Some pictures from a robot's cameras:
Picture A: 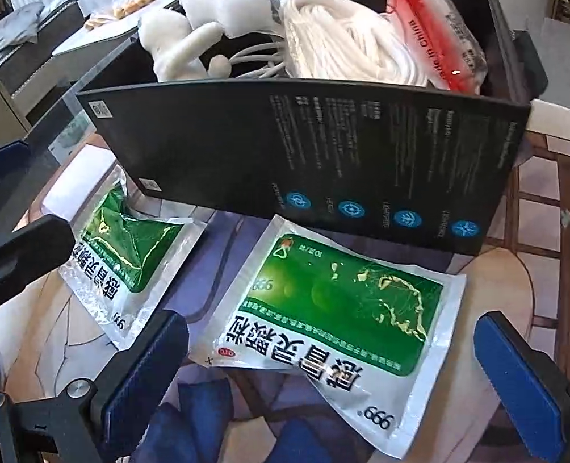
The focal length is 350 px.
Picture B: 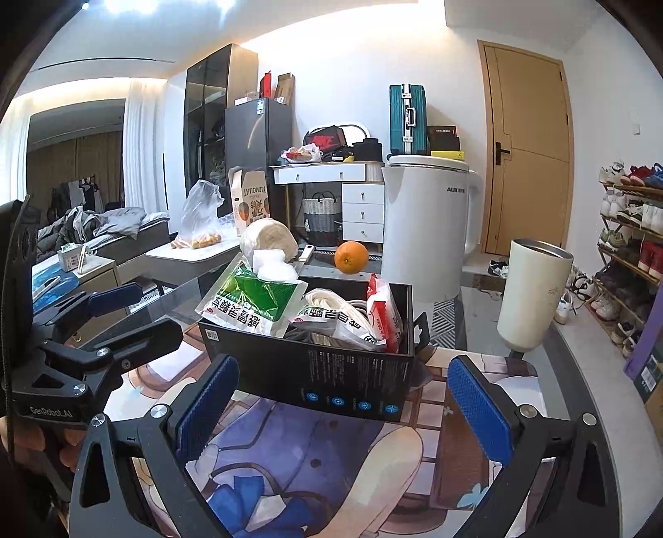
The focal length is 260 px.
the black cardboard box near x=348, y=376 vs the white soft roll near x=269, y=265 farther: the white soft roll
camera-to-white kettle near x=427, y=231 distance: 34.9 cm
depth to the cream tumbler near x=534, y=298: 22.3 cm
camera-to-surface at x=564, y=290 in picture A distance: 10.4 cm
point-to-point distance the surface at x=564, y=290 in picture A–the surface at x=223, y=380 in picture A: 13.8 cm
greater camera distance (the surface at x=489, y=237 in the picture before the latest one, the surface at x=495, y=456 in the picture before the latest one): the surface at x=489, y=237 in the picture before the latest one
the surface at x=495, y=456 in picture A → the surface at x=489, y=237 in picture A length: 8.7 cm
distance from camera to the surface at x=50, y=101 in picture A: 139.8 cm
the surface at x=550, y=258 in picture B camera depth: 19.5 cm
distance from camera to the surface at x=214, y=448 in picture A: 10.7 cm
